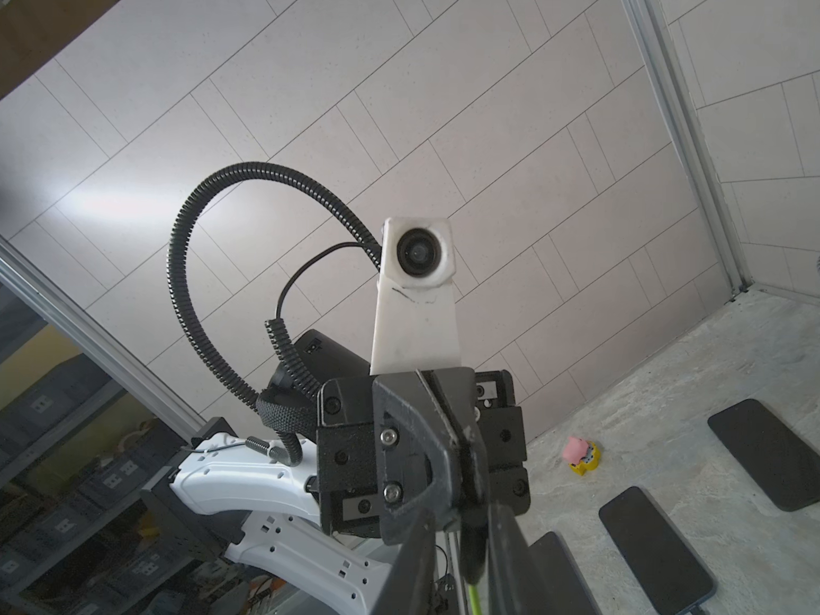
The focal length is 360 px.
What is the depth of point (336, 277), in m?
0.647
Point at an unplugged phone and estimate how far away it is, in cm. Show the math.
Position in the image: (795, 477)
Endpoints: (754, 480), (795, 434)
Apparent span = √((795 - 754)² + (480 - 434)²) = 62 px
True span ≈ 7.8 cm
Depth = focal length · true span / apparent span = 360 · 7.8 / 62 = 45.3 cm
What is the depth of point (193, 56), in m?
0.532
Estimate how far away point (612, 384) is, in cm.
78.5
